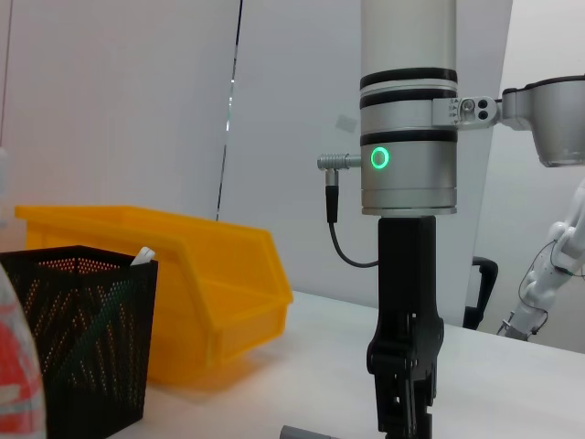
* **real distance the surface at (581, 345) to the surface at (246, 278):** 208 cm
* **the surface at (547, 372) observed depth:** 61 cm
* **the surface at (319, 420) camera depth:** 42 cm
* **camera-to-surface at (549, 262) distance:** 173 cm
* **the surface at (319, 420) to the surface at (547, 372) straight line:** 32 cm
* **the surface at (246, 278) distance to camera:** 54 cm
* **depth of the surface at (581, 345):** 219 cm
